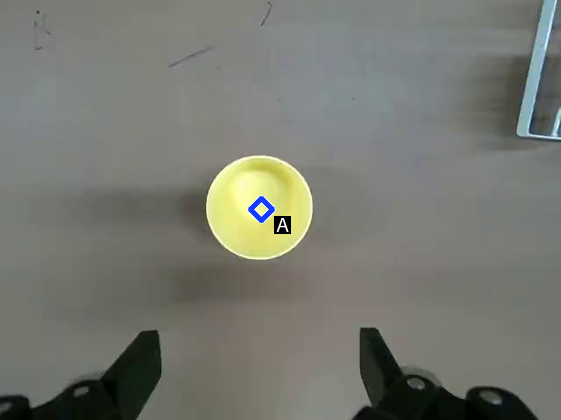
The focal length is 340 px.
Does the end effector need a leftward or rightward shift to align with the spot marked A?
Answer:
left
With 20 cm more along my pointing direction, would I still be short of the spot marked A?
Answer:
nope
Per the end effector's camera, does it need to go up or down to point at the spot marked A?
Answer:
up
